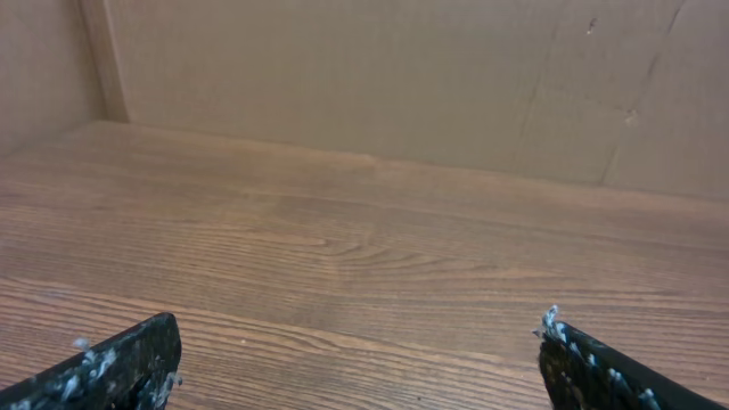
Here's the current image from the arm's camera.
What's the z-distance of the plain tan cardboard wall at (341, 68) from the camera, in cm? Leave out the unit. 56.1
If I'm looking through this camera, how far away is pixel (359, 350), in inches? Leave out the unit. 11.2
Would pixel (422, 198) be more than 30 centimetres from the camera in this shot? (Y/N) Y.
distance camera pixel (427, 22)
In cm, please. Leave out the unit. 51.6
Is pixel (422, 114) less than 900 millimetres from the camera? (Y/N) Y.
